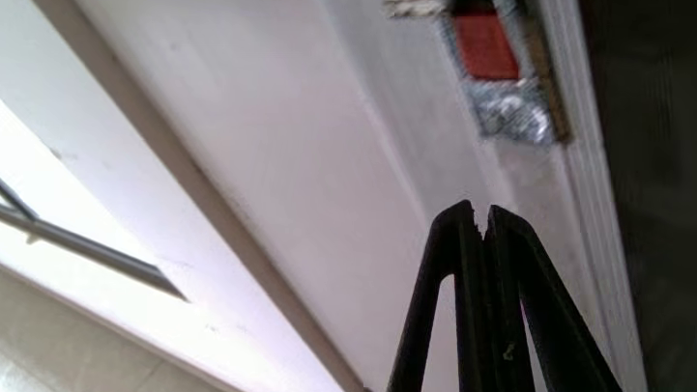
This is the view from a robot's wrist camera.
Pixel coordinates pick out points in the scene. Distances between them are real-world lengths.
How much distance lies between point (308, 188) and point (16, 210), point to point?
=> Around 1.8 m.
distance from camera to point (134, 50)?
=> Somewhere near 0.8 m.
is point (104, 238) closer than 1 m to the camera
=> nope
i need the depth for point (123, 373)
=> Close to 2.3 m.
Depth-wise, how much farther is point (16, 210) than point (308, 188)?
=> That's about 1.4 m.
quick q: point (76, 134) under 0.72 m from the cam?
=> nope
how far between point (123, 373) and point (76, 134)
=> It's about 1.6 m.
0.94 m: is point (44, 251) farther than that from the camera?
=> yep
